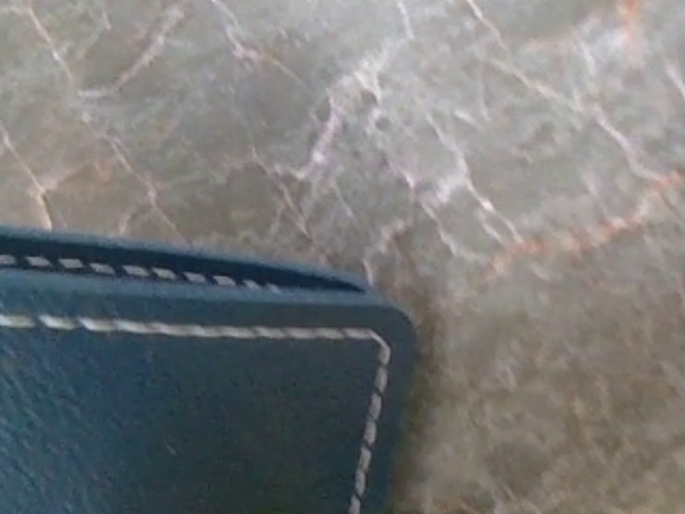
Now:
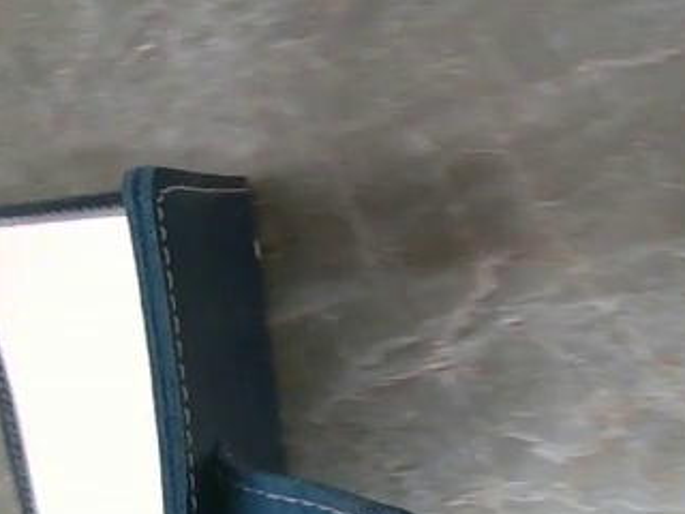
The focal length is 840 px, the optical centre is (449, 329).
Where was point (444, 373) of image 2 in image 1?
hidden
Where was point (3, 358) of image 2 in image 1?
out of view
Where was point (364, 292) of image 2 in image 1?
out of view
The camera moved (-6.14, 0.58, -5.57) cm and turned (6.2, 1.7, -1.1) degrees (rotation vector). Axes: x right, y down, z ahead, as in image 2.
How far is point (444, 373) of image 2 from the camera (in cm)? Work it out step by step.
In image 1: hidden, so can't triangulate
Estimated depth ~ 17.1 cm
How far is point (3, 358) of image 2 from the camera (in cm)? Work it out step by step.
In image 1: out of view, so can't triangulate
Estimated depth ~ 19.0 cm
